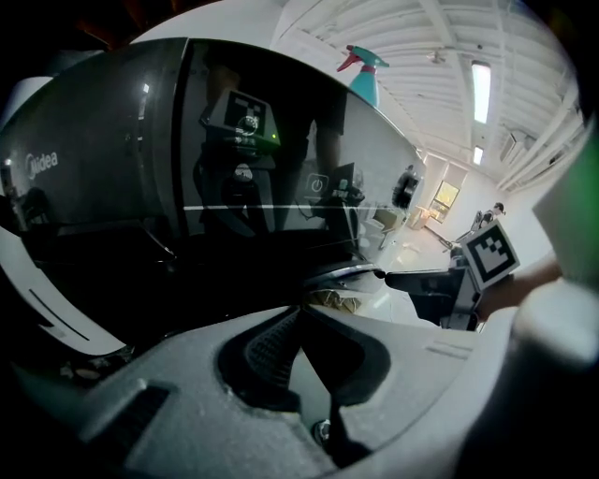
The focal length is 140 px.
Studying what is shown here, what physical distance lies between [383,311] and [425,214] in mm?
3856

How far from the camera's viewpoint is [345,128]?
83mm

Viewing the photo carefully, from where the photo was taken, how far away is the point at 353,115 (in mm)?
79

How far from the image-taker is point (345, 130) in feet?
0.275

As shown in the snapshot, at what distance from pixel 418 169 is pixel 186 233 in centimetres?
31.2

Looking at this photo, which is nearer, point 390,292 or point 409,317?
point 409,317

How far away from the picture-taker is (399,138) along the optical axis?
0.376 ft

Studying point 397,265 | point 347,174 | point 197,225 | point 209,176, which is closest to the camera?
point 209,176

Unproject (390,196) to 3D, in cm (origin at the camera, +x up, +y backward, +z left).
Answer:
(5.3, -16.8, -12.4)

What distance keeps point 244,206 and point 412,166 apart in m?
0.228

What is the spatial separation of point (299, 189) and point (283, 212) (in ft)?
0.086

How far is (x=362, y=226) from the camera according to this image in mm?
169

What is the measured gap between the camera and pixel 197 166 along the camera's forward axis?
69mm

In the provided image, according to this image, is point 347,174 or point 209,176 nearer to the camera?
point 209,176

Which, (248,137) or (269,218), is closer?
(248,137)

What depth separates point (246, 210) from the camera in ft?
0.325

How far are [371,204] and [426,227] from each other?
5397mm

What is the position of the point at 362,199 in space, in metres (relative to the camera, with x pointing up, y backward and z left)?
(0.038, -0.137, -0.066)

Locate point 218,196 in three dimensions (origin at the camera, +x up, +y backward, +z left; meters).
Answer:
(0.026, -0.085, 0.053)

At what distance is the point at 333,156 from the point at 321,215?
4.9 cm

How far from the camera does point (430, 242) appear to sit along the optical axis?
2975 millimetres

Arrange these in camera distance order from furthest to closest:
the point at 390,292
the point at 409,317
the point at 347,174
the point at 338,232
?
the point at 390,292 → the point at 409,317 → the point at 338,232 → the point at 347,174

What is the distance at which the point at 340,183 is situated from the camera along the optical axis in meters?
0.109
